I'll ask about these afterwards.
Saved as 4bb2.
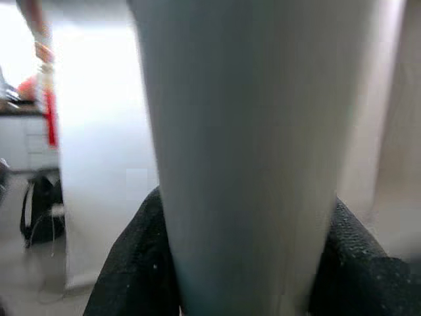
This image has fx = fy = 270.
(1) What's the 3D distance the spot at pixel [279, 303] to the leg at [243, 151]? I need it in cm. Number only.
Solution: 3.6
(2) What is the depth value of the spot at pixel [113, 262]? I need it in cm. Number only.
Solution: 5.8
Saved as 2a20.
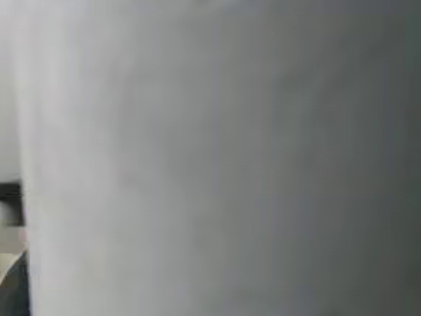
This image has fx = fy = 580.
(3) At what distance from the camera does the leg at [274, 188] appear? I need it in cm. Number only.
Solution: 5.0
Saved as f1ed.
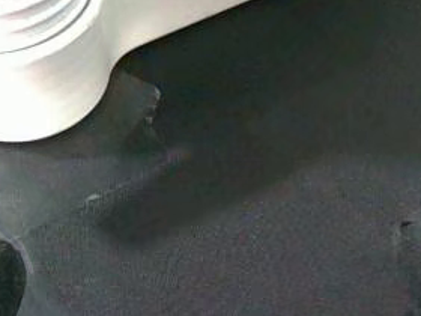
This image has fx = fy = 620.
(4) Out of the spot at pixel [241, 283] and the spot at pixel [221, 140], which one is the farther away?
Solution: spot at pixel [221, 140]
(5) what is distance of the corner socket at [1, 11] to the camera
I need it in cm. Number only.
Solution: 15.7
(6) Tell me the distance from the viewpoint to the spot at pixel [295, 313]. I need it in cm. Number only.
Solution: 16.3
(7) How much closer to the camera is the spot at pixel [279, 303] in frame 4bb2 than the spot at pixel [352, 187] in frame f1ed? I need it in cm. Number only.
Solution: 12.7
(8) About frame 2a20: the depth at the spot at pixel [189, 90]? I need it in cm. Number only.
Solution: 4.8
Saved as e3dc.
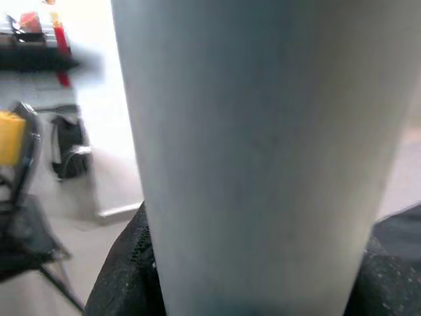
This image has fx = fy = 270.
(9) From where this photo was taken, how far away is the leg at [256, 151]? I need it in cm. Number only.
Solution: 4.6
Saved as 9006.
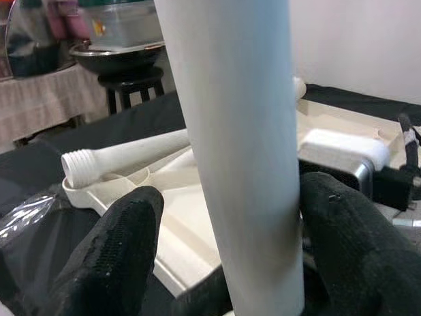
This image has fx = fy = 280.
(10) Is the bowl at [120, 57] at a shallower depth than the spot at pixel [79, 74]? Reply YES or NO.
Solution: YES.
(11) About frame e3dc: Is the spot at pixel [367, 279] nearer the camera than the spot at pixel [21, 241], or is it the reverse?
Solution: spot at pixel [367, 279]
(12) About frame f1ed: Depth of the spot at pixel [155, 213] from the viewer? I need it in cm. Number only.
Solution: 17.9
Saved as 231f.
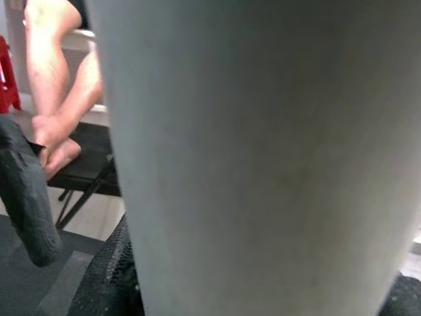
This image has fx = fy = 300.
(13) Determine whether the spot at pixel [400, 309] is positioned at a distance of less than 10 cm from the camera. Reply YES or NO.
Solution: YES.
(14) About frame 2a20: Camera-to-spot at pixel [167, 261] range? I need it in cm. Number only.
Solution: 5.4
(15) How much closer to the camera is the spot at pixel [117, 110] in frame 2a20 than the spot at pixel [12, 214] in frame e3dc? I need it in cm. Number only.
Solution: 72.0
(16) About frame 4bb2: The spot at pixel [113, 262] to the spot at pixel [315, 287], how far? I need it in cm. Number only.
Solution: 4.8
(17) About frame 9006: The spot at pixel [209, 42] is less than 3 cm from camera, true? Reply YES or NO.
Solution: NO.
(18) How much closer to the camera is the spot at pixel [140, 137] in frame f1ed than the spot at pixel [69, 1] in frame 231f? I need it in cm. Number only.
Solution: 73.9
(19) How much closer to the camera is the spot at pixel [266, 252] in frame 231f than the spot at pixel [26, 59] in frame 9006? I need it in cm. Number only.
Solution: 100.9
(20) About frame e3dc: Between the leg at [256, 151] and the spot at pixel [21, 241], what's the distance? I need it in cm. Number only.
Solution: 103.8
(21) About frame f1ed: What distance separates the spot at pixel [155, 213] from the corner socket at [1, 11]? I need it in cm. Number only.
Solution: 6.9
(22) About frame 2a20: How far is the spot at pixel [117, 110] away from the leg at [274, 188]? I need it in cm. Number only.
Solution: 1.5
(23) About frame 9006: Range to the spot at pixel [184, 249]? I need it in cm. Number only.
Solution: 32.8
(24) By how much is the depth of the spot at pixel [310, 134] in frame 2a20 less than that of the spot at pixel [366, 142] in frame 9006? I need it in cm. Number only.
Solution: 8.5
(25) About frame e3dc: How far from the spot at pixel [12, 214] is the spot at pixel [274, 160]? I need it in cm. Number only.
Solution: 95.7
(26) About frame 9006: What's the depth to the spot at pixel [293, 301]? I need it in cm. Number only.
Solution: 10.4
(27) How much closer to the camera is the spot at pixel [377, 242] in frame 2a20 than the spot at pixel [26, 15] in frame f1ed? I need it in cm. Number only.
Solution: 11.0
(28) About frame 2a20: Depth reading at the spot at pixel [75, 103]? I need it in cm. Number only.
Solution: 5.3
